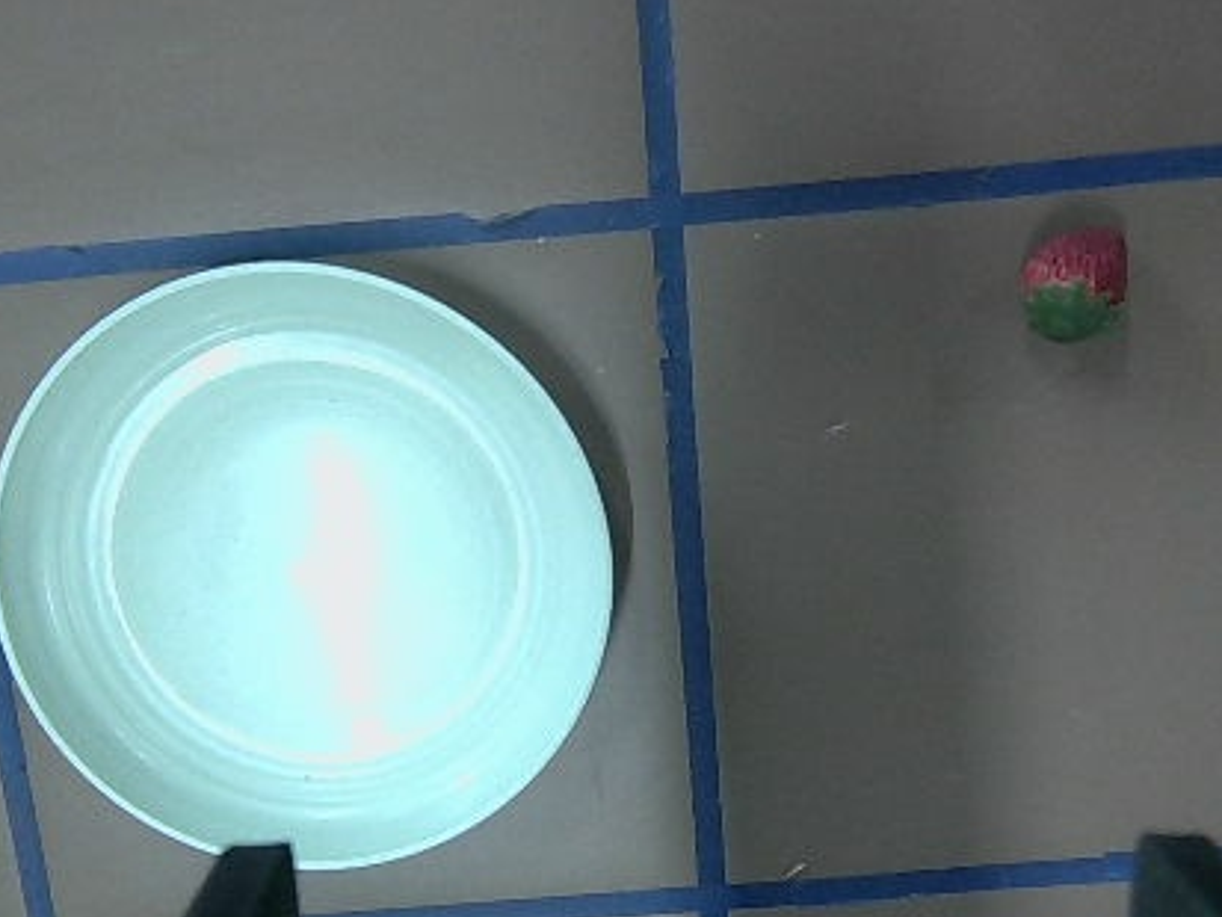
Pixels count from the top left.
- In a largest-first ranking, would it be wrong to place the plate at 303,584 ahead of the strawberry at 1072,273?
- No.
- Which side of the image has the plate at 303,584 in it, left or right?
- Left.
